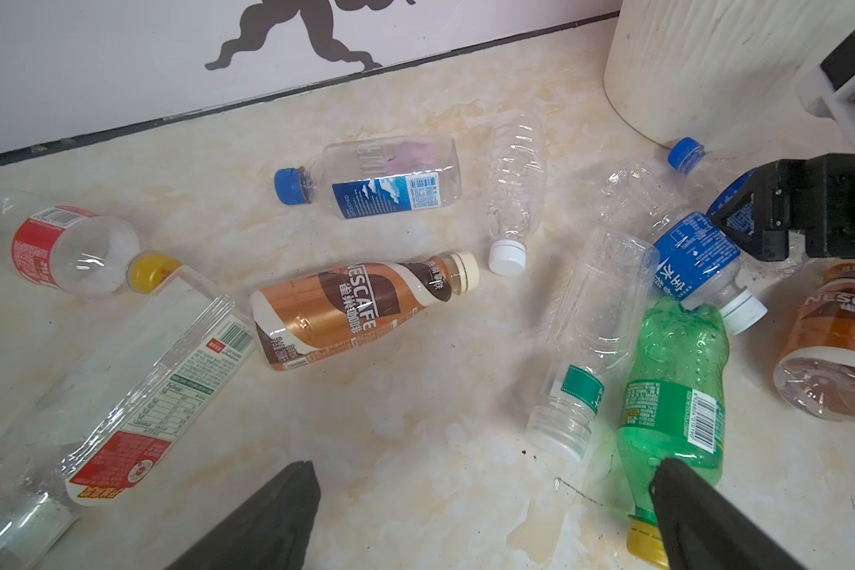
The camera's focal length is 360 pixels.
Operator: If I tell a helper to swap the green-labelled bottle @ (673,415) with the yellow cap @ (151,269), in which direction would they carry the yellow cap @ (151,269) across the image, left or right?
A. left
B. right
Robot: B
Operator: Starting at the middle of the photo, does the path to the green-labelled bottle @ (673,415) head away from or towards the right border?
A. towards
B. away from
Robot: A
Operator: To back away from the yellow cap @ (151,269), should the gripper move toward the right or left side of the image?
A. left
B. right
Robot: B
